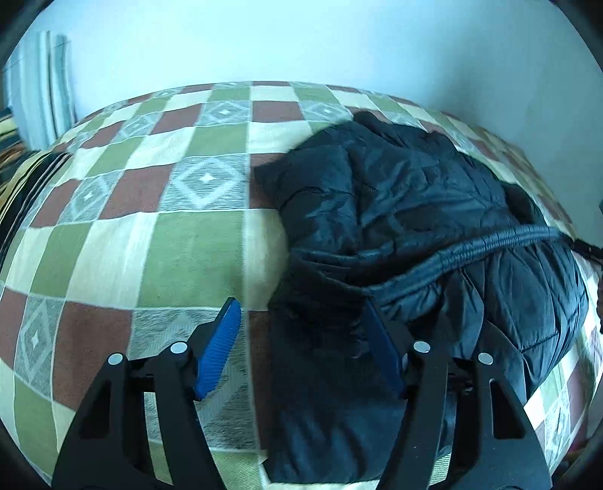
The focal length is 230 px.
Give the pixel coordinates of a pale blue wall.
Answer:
(302, 38)

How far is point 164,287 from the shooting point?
6.54 inches

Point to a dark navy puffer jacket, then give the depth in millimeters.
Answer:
[407, 211], 201 millimeters

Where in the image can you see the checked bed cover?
(150, 241)

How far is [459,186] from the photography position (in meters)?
0.217

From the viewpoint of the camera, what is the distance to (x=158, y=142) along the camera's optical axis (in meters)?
0.301

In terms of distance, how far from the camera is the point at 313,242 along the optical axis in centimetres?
16.9

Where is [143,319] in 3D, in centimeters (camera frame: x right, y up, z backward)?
(-12.4, -5.9, -14.5)

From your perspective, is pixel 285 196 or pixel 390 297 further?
pixel 285 196

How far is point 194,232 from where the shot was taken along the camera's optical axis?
203 mm

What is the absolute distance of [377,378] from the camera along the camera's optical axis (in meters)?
0.124

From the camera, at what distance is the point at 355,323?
0.447 feet

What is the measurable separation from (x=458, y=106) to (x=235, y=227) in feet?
2.945

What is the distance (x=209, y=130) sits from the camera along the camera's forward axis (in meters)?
0.326

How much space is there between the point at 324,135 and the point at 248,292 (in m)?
0.220

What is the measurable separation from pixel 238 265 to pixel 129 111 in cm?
55.4

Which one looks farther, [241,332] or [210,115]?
[210,115]

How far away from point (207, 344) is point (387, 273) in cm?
11.7

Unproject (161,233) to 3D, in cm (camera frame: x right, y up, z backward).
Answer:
(-13.7, 1.1, -19.9)

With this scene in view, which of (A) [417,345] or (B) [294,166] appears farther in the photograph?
(B) [294,166]
